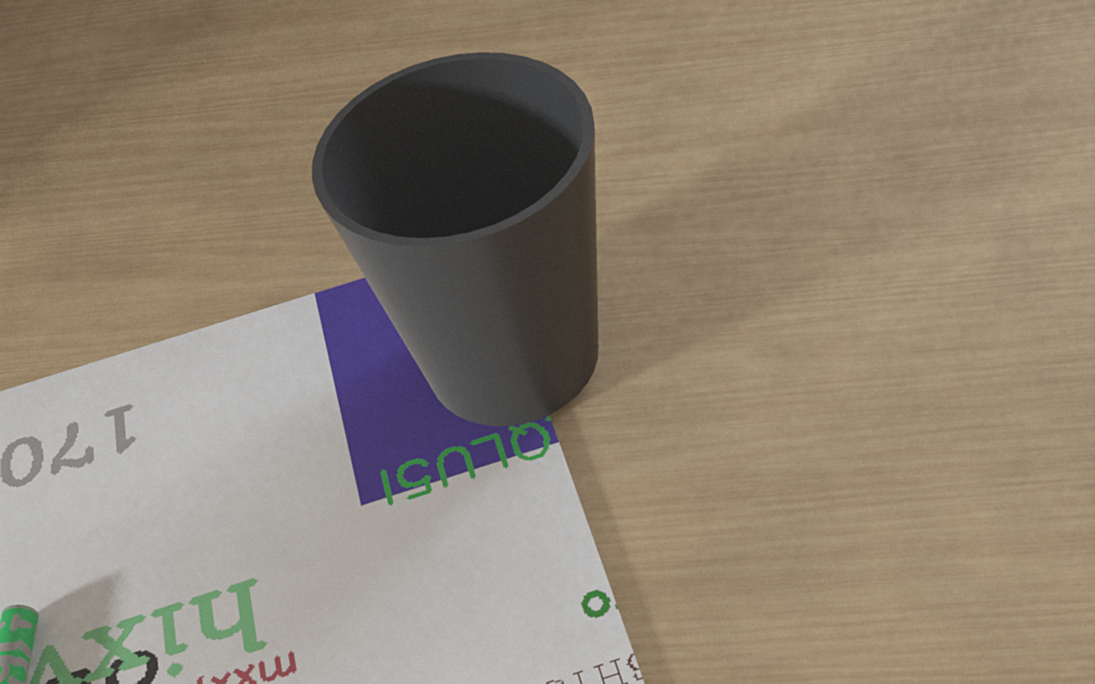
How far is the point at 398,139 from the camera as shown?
0.43m

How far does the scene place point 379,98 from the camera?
1.375ft

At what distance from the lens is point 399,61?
0.58 meters

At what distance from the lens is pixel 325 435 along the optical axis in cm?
45.6

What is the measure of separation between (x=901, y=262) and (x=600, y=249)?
0.332ft

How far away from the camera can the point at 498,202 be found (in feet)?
1.49

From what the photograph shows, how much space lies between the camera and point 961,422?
1.381 ft

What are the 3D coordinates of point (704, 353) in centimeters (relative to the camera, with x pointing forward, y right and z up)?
(45.5, 5.0, -0.4)

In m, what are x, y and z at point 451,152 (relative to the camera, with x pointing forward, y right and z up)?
(0.440, -0.030, 0.058)

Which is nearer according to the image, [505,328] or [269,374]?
[505,328]

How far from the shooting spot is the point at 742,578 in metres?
0.40

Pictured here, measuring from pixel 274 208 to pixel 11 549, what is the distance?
0.526 ft

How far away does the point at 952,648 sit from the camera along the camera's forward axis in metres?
0.38

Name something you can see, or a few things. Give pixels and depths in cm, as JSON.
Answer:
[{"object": "cup", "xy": [464, 173], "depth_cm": 44.6}]

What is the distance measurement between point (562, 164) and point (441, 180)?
0.04 meters

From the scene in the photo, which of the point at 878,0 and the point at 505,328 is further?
the point at 878,0

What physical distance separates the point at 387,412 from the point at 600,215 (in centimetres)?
10.8

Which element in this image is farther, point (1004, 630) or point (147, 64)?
point (147, 64)
